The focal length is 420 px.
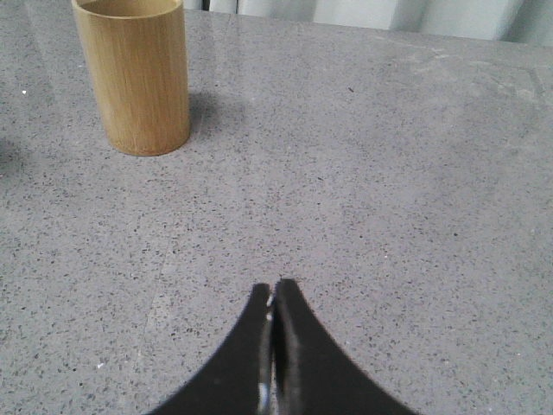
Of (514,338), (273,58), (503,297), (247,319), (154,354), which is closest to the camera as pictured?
(247,319)

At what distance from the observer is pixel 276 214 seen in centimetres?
35.9

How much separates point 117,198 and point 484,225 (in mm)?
314

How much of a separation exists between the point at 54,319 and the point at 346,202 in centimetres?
24.1

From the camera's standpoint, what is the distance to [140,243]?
324 millimetres

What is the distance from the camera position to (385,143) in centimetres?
44.7

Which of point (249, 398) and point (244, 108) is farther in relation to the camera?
point (244, 108)

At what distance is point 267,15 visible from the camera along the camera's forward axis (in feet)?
2.171

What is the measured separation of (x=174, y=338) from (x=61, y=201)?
0.158 m

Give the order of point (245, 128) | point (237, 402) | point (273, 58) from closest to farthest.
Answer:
point (237, 402) → point (245, 128) → point (273, 58)

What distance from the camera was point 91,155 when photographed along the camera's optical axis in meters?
0.389

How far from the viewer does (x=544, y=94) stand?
0.556 m

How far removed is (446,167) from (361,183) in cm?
9.7

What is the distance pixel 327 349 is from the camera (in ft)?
0.264

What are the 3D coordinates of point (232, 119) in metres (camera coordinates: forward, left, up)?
(0.452, 0.044, 0.083)

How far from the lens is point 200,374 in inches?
2.87

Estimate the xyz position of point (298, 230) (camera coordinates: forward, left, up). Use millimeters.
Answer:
(348, -20, -27)

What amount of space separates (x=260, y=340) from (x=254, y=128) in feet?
1.233

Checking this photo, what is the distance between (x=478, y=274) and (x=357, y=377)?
29.9 centimetres

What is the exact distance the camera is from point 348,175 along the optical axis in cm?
40.5

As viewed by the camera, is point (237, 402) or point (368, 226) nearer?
point (237, 402)

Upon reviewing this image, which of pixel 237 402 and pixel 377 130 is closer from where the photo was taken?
pixel 237 402

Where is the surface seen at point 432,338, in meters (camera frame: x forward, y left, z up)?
(0.289, -0.107, -0.095)
